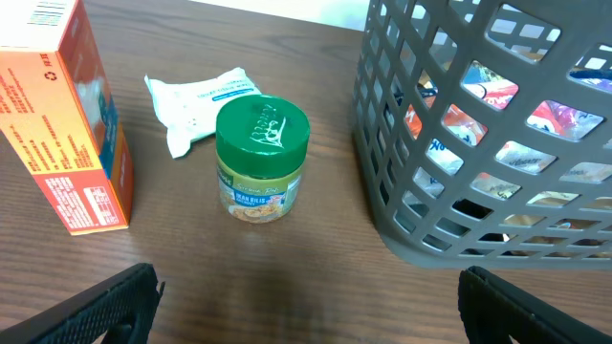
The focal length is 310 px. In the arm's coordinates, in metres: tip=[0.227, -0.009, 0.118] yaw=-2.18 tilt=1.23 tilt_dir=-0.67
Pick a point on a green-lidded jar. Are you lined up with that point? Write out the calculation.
Green-lidded jar: at (262, 123)
Where the gripper would land, going straight down: below the image
Error right in the image ≈ -0.024 m
Error up in the image ≈ 0.132 m
Image right, in the arm's axes = (cos(yaw), sin(yaw)) = (cos(-2.18), sin(-2.18)) = (-0.572, -0.820)
Image up, in the arm's axes = (-sin(yaw), cos(yaw)) = (0.820, -0.572)
Move = error right × image right + error up × image up = -0.024 × (-0.572, -0.820) + 0.132 × (0.820, -0.572) = (0.122, -0.056) m
Target = tip + move = (0.227, -0.009) + (0.122, -0.056) = (0.349, -0.065) m
Length of the move = √(0.122² + (-0.056)²) = 0.134 m
Lined up (within 0.02 m)? 0.134 ≥ 0.02, so no
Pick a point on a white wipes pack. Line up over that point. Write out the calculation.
White wipes pack: at (187, 103)
Where the gripper would land, going straight down: below the image
Error right in the image ≈ -0.098 m
Error up in the image ≈ 0.205 m
Image right, in the arm's axes = (cos(yaw), sin(yaw)) = (cos(-2.18), sin(-2.18)) = (-0.572, -0.820)
Image up, in the arm's axes = (-sin(yaw), cos(yaw)) = (0.820, -0.572)
Move = error right × image right + error up × image up = -0.098 × (-0.572, -0.820) + 0.205 × (0.820, -0.572) = (0.224, -0.037) m
Target = tip + move = (0.227, -0.009) + (0.224, -0.037) = (0.451, -0.046) m
Length of the move = √(0.224² + (-0.037)²) = 0.227 m
Lined up before moving (within 0.02 m)? 0.227 ≥ 0.02, so no
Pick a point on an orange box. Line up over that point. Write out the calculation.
Orange box: at (60, 125)
Where the gripper would land, going straight down: below the image
Error right in the image ≈ -0.125 m
Error up in the image ≈ 0.087 m
Image right, in the arm's axes = (cos(yaw), sin(yaw)) = (cos(-2.18), sin(-2.18)) = (-0.572, -0.820)
Image up, in the arm's axes = (-sin(yaw), cos(yaw)) = (0.820, -0.572)
Move = error right × image right + error up × image up = -0.125 × (-0.572, -0.820) + 0.087 × (0.820, -0.572) = (0.143, 0.053) m
Target = tip + move = (0.227, -0.009) + (0.143, 0.053) = (0.370, 0.044) m
Length of the move = √(0.143² + 0.053²) = 0.153 m
Lined up before moving (within 0.02 m)? 0.153 ≥ 0.02, so no
